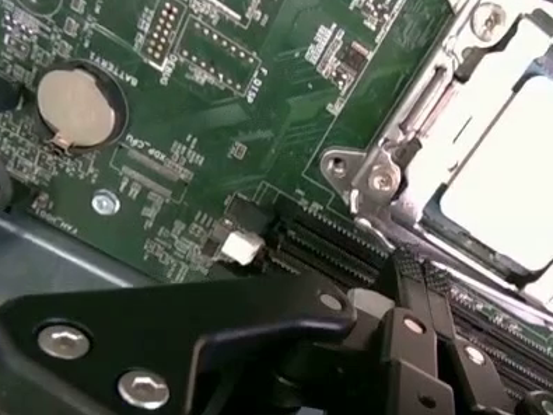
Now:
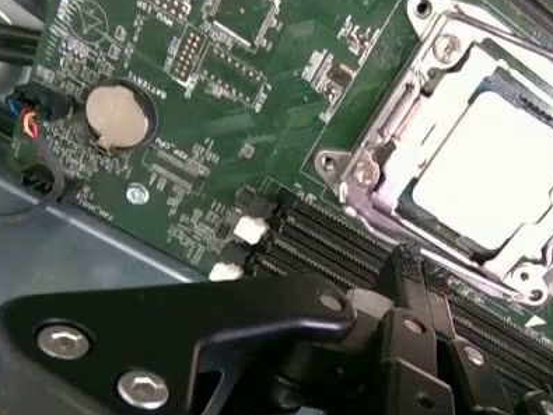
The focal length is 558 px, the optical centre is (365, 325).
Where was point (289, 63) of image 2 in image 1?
[289, 41]
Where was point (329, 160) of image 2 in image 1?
[338, 162]
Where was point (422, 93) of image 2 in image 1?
[455, 78]
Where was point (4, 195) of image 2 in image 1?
out of view
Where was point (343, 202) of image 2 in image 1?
[355, 213]
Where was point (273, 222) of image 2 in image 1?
[270, 237]
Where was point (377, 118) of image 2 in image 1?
[398, 110]
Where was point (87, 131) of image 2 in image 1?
[40, 125]
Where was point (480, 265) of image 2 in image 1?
[520, 289]
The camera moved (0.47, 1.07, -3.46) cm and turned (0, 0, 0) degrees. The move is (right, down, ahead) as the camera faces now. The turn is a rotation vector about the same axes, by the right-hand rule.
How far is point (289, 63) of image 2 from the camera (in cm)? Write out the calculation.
Match in image 1: (289, 41)
Lens distortion: small
Corrected for the turn = (289, 41) rotated by (0, 0, 0) degrees = (289, 41)
Parallax in y = 41 − 63 = -22 px
Pixels from centre = 41 − 325 = -284 px
Depth = (focal length × move down − pixels from centre × move ahead) / parallax = (558 × 1.07 − (-284) × (-3.46)) / (-22) = (597.06 − 982.64) / (-22) = -385.58 / (-22) = 17.5 cm
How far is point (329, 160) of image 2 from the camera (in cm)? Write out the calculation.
Match in image 1: (338, 162)
Lens distortion: small
Corrected for the turn = (338, 162) rotated by (0, 0, 0) degrees = (338, 162)
Parallax in x = 338 − 329 = 9 px, too small to triangulate
Depth ≈ 19.2 cm
